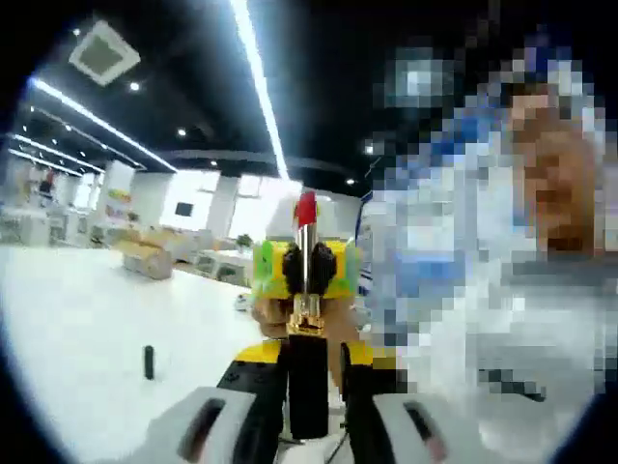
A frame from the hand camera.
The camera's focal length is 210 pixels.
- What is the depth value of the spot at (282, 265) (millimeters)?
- It's about 116 millimeters away.
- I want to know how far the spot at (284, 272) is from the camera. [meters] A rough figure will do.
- The camera is 0.12 meters from the spot at (284, 272).
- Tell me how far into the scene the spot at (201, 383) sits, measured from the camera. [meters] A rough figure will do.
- 0.25 meters or so.
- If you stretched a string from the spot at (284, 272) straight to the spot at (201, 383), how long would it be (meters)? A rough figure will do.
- Approximately 0.32 meters.
